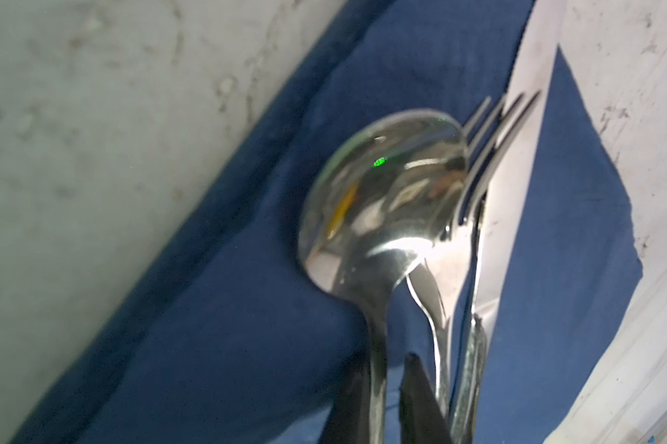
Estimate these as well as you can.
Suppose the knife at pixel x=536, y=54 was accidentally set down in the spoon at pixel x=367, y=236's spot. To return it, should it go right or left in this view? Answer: right
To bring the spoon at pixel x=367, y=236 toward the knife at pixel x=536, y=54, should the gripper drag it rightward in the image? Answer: yes
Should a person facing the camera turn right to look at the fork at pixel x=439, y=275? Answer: no
